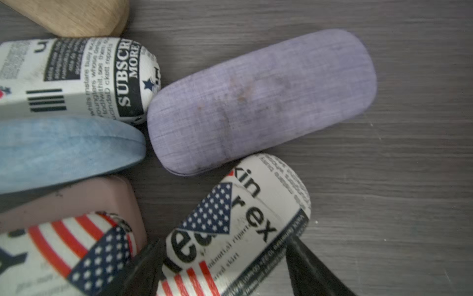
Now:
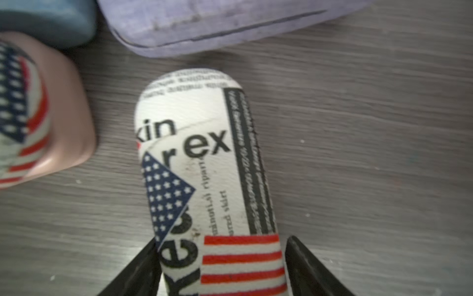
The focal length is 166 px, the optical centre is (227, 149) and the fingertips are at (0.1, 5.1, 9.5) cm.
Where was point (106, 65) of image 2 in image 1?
[151, 176]
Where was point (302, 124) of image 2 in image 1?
[314, 208]
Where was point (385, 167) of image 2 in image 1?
[392, 238]
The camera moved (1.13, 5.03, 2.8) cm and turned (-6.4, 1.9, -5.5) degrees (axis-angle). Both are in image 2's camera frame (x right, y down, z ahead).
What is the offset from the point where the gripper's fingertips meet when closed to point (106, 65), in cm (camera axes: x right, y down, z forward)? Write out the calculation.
Match in image 1: (151, 176)
Lens distortion: small, but non-square pixels can throw off triangulation
Estimated depth ≈ 10.8 cm
Right of the camera ≈ -7.9 cm
Down from the camera ≈ -5.1 cm
Offset = (right, down, depth) - fingertips = (-7.9, -5.1, 10.8) - (0.1, 5.1, 9.5) = (-8.0, -10.2, 1.3) cm
Between the fingers? no
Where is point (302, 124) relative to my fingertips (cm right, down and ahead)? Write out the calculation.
Match in image 1: (314, 208)
Lens distortion: small, but non-square pixels can throw off triangulation
Estimated depth ≈ 11.1 cm
Right of the camera ≈ 5.0 cm
Down from the camera ≈ -1.5 cm
Offset = (right, down, depth) - fingertips = (5.0, -1.5, 11.1) - (0.1, 5.1, 9.5) = (4.9, -6.6, 1.6) cm
Between the fingers? no
